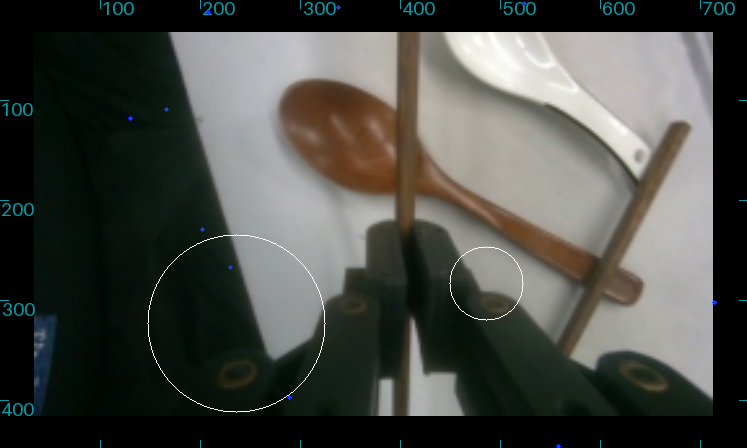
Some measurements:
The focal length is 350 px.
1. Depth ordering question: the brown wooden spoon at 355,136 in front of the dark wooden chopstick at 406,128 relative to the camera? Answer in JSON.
{"result": false}
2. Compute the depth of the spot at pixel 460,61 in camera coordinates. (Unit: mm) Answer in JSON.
{"result_mm": 151}
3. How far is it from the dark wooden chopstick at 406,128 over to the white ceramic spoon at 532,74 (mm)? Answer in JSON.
{"result_mm": 106}
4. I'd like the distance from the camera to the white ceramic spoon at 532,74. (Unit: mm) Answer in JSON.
{"result_mm": 157}
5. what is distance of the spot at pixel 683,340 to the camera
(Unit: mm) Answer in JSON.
{"result_mm": 169}
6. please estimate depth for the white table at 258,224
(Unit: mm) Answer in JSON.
{"result_mm": 157}
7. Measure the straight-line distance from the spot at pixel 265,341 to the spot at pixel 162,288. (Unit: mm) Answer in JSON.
{"result_mm": 74}
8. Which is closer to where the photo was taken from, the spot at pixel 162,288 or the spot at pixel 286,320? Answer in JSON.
{"result": "spot at pixel 286,320"}
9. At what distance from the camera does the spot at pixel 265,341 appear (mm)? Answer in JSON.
{"result_mm": 155}
